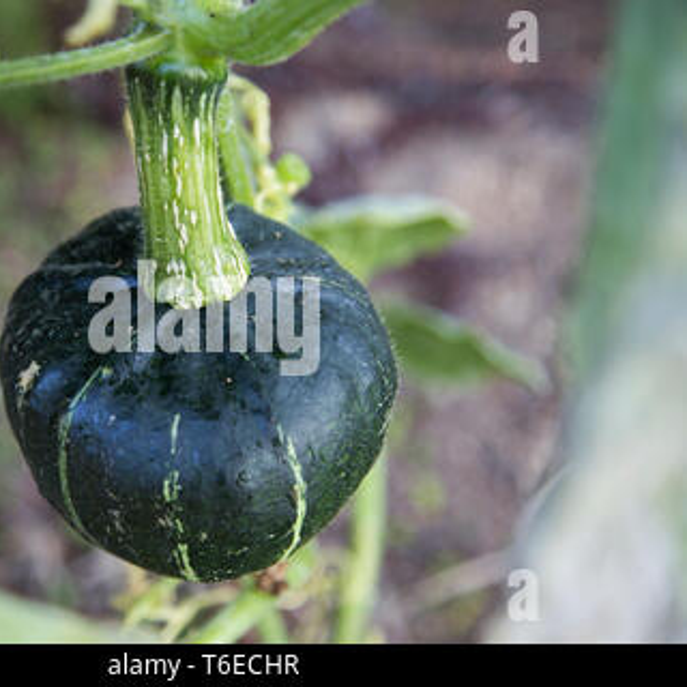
the depth at the dark green squash seen at <192, 413>? Report lengths in meters.
0.480m
distance camera the surface at <215, 477>
Report lengths in meters.
0.474m
Could you estimate how far the surface at <301, 389> is from the camera? Report lengths in meters.
0.481m
Guess how far the thick green stem seen at <183, 183> is from the lens. Report lengths in meters.
0.477m
Range to the surface at <136, 284>? Report lengths in meters.
0.512m
What depth would a depth sensor at the camera report for the surface at <241, 46>? Report lengths in meters.
0.450m
